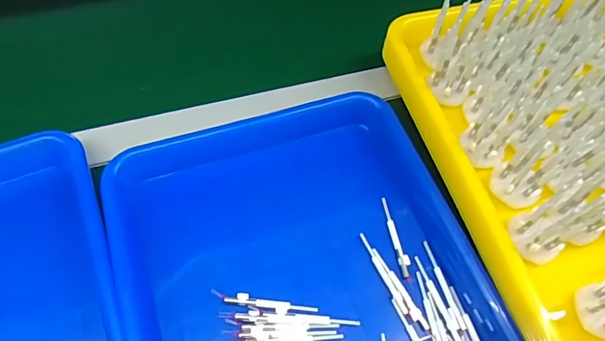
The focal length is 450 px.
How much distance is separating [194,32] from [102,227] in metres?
0.619

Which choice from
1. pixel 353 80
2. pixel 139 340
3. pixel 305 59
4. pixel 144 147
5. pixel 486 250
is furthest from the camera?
pixel 305 59

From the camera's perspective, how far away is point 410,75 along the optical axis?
0.386 meters

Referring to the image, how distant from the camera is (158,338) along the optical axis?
31.1cm

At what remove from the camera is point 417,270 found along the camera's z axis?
0.347m

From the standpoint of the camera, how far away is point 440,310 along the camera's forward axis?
0.332 m

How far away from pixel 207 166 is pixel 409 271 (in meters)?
0.183

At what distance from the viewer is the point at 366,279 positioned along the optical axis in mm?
344

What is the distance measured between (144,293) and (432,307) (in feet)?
0.688

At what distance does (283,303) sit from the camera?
329mm

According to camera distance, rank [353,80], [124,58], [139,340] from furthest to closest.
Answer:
[124,58] → [353,80] → [139,340]

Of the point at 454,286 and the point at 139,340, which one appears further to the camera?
the point at 454,286

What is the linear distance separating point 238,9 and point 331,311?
0.682 meters

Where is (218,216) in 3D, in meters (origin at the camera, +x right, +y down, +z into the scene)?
(-0.068, 0.037, 0.363)

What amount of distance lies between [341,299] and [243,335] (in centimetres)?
7.6

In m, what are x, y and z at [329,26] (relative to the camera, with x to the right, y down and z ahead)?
(0.052, -0.275, 0.863)

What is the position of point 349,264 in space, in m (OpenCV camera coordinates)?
(0.037, 0.073, 0.350)

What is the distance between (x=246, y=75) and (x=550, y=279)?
68.8 centimetres

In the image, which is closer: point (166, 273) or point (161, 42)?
point (166, 273)

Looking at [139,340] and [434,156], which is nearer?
[139,340]

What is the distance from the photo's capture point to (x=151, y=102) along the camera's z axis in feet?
2.858

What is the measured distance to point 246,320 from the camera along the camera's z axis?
0.320 metres

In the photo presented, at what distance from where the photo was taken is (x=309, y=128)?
0.392 m
